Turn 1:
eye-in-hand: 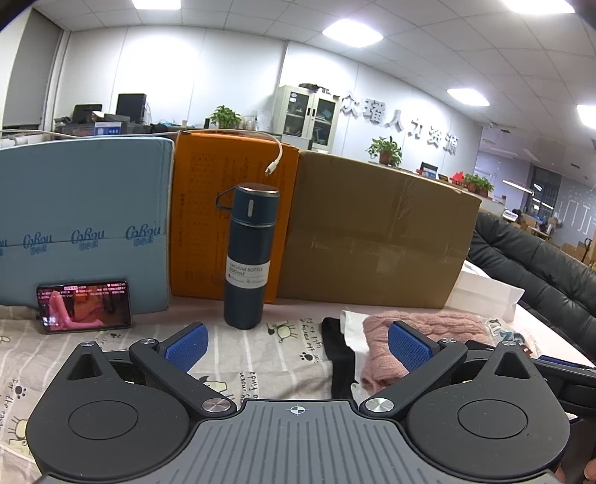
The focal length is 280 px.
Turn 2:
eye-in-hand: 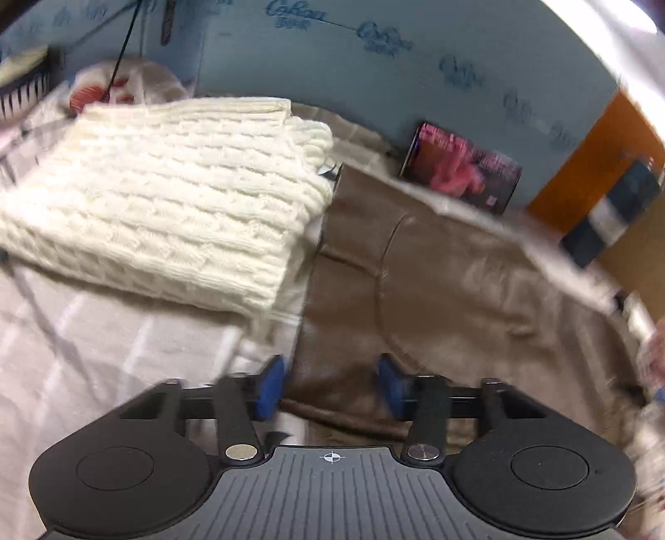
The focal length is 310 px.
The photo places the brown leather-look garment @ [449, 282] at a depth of 0.22 meters.
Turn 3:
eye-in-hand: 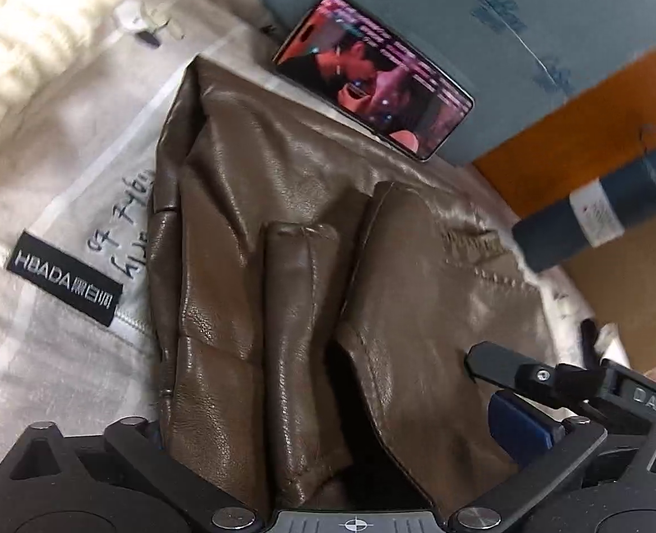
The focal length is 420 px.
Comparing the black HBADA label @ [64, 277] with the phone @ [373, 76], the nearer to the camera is the black HBADA label.
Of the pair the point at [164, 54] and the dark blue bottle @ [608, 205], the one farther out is the dark blue bottle @ [608, 205].
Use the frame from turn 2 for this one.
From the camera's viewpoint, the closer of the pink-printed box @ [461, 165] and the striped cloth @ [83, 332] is the striped cloth.
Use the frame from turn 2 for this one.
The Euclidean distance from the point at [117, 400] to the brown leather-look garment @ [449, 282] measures 0.23 meters.
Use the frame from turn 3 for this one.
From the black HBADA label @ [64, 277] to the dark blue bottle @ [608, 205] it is 0.45 meters.
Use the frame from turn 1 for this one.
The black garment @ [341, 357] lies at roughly 0.38 meters from the camera.
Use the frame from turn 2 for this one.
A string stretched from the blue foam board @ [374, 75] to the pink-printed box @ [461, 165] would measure 0.14 meters.
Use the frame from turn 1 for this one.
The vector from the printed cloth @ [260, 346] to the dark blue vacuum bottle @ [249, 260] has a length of 0.13 meters.
